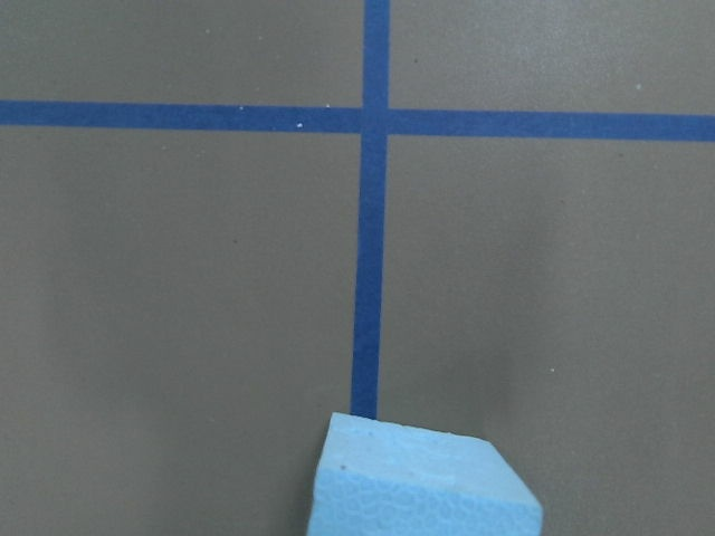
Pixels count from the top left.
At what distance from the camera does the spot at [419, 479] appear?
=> 135 mm
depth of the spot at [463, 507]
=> 129 mm
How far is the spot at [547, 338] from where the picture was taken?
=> 190 mm
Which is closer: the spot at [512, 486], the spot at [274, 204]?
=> the spot at [512, 486]
